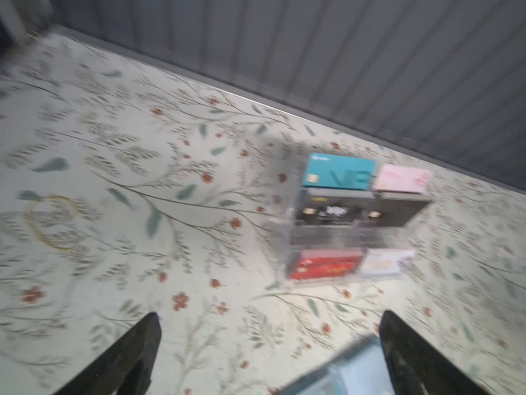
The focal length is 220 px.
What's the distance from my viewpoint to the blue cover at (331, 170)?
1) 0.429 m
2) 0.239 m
2
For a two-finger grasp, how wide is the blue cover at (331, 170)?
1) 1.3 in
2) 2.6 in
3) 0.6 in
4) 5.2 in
1
